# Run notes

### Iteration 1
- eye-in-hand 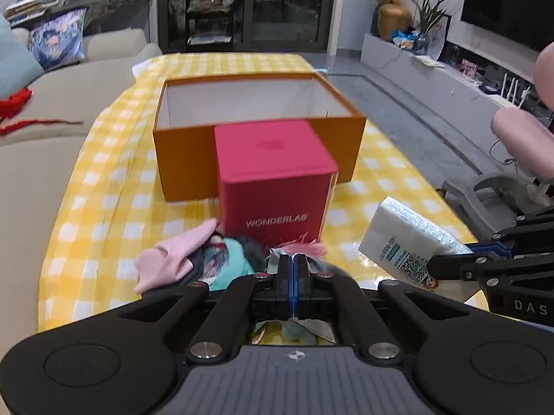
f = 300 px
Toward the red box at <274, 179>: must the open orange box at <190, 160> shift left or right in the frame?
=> right
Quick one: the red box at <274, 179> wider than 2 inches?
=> yep

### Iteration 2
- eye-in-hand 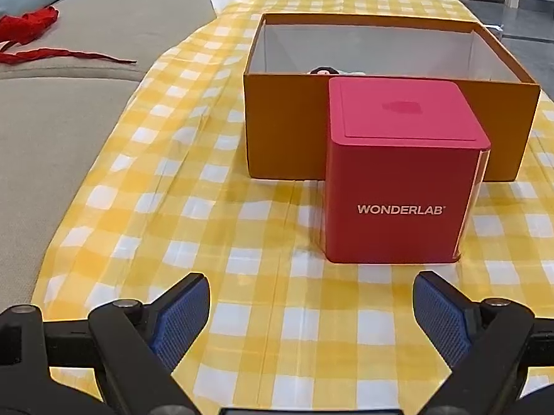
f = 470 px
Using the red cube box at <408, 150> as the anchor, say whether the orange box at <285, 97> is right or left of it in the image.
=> left
